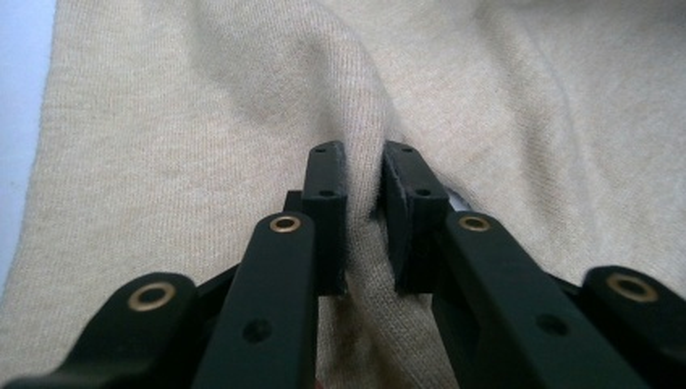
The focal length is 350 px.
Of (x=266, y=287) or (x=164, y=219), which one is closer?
(x=266, y=287)

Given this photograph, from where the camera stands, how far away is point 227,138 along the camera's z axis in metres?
0.13

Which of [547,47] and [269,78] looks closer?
[269,78]

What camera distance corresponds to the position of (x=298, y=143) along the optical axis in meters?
0.12

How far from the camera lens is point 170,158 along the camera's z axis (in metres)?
0.13

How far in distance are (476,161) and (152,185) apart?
0.383ft

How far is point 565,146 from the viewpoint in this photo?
129 mm

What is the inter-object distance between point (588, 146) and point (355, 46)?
0.09 meters

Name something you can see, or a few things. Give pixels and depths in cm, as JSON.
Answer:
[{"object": "knit", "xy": [201, 122], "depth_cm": 13.3}]

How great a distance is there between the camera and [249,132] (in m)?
0.13

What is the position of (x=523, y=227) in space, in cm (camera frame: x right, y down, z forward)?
(5.4, 1.0, 10.5)

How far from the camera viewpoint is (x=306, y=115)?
120 mm

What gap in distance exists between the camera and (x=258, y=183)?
114 millimetres

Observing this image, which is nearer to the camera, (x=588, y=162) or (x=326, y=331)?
(x=326, y=331)

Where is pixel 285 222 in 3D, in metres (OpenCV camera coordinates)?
(-0.013, 0.006, 0.078)

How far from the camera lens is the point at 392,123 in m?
0.12

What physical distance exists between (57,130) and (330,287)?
0.430 ft

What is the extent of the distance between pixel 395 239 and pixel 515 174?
0.06 meters
